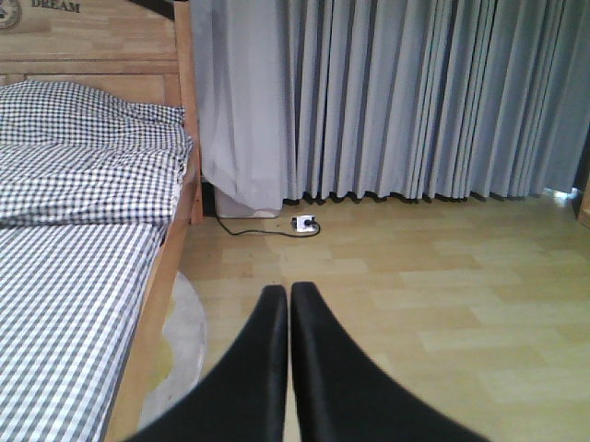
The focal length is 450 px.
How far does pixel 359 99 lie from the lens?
2383mm

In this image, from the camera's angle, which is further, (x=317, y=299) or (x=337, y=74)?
(x=337, y=74)

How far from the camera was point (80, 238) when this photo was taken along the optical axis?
1134mm

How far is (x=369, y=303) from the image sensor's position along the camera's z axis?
5.659 feet

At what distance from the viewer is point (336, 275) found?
189.9 cm

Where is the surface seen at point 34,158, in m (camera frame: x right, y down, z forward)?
(-0.764, -0.130, 1.403)

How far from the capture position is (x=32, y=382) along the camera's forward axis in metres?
0.705

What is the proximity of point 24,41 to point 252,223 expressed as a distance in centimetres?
126.8

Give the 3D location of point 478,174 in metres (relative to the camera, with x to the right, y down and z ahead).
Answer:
(1.103, -0.153, 2.613)

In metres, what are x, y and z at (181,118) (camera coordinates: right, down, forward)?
(-0.468, -0.375, 2.060)

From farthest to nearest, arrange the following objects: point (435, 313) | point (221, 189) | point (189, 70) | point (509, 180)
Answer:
point (509, 180) > point (221, 189) > point (189, 70) > point (435, 313)

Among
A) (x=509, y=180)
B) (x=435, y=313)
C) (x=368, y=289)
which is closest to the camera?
(x=435, y=313)

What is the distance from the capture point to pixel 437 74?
2345 millimetres

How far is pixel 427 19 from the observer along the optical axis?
2.255 metres

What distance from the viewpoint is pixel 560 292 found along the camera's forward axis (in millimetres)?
1821

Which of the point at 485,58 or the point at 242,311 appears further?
the point at 485,58

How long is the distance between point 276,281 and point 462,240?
3.165 feet

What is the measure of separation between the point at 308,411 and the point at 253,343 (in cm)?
1.6

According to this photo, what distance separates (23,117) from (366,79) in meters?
1.558

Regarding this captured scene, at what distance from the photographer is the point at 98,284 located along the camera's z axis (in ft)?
3.121

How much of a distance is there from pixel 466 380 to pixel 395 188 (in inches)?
54.30

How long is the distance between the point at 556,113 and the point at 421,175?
79.8cm

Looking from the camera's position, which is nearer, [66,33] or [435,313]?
[435,313]
